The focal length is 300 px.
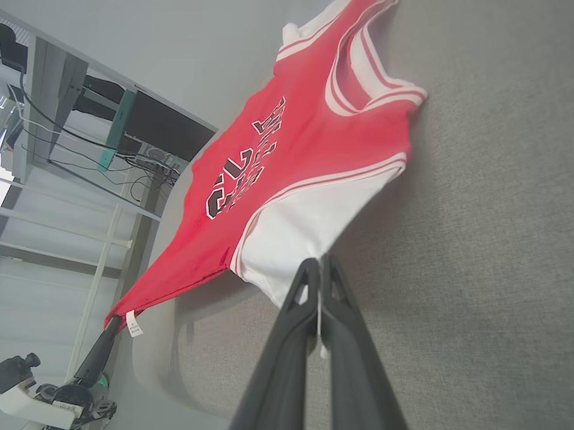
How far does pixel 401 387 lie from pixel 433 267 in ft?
0.228

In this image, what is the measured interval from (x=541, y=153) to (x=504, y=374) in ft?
0.352

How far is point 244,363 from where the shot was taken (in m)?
0.275

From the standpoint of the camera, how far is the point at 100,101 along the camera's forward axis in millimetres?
1345

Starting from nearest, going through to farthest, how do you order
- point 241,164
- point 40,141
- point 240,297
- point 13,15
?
point 240,297, point 241,164, point 13,15, point 40,141

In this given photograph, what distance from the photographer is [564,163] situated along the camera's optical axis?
0.123 m

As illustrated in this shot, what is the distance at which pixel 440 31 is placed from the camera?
203mm

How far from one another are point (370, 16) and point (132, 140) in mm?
1227

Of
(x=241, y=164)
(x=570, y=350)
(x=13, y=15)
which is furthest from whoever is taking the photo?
(x=13, y=15)

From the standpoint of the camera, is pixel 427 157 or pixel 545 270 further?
pixel 427 157

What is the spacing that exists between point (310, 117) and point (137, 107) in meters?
1.231

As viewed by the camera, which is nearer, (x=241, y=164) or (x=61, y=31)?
(x=241, y=164)

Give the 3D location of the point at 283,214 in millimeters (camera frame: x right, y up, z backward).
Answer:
(-2, 0, -203)

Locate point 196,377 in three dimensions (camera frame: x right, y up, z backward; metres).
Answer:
(-0.102, -0.184, -0.343)

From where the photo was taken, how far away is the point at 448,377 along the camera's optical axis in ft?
0.463

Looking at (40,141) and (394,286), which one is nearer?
(394,286)

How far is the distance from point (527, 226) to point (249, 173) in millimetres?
279

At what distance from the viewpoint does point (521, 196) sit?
0.133m

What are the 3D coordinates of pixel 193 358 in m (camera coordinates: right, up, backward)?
(-0.112, -0.172, -0.365)

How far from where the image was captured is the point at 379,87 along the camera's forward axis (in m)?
0.222

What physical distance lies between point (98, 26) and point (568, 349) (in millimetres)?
920

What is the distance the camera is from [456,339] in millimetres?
142

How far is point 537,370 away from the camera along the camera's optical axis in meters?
0.114
